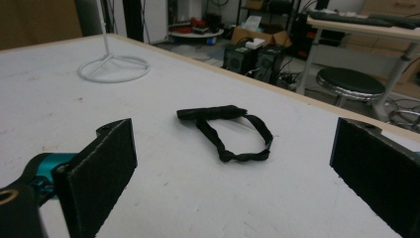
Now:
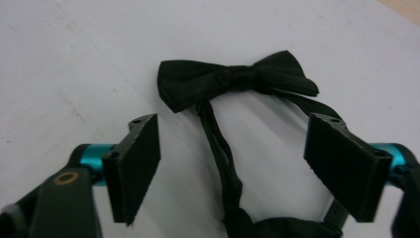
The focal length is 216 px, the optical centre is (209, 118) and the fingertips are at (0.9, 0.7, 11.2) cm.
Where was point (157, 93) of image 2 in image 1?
[176, 123]
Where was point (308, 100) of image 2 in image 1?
[247, 116]
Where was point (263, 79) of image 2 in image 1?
[224, 110]
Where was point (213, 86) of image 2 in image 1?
[203, 112]
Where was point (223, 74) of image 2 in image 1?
[205, 109]
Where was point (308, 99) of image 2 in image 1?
[247, 115]
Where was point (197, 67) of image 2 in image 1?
[193, 109]
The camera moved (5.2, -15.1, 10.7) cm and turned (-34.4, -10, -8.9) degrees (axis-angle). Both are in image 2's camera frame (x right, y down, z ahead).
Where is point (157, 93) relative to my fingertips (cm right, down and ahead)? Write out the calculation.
Match in image 1: (176, 123)
Lens distortion: small
With the camera's turn undone = (176, 123) rotated by (34.4, 10, 8.9) degrees = (224, -25)
Parallax in y = -25 - 93 = -118 px
Pixels from centre = -25 - 118 = -143 px
Depth = (focal length * move down - pixels from centre * move ahead) / parallax = (216 * (-15.1) - (-143) * 10.7) / (-118) = (-3261.6 - (-1530.1)) / (-118) = -1731.5 / (-118) = 14.7 cm
Right of the camera = (x - centre x) * depth / focal length = (157 - 209) * 14.7 / 216 = -3.5 cm
Down from the camera = (y - centre y) * depth / focal length = (93 - 118) * 14.7 / 216 = -1.7 cm
From the fingertips = (right, down, depth) - fingertips = (-3.5, -1.7, 14.7) - (0.9, 0.7, 11.2) = (-4.4, -2.4, 3.5) cm
Between the fingers? no
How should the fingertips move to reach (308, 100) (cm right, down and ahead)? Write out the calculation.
Match in image 1: (247, 116)
Lens distortion: small
With the camera's turn undone = (247, 116) rotated by (34.4, 10, 8.9) degrees = (314, -25)
Parallax in y = -25 - 100 = -125 px
Pixels from centre = -25 - 118 = -143 px
Depth = (focal length * move down - pixels from centre * move ahead) / parallax = (216 * (-15.1) - (-143) * 10.7) / (-125) = (-3261.6 - (-1530.1)) / (-125) = -1731.5 / (-125) = 13.9 cm
Right of the camera = (x - centre x) * depth / focal length = (308 - 209) * 13.9 / 216 = 6.4 cm
Down from the camera = (y - centre y) * depth / focal length = (100 - 118) * 13.9 / 216 = -1.2 cm
From the fingertips = (right, down, depth) - fingertips = (6.4, -1.2, 13.9) - (0.9, 0.7, 11.2) = (5.5, -1.9, 2.7) cm
Between the fingers? no
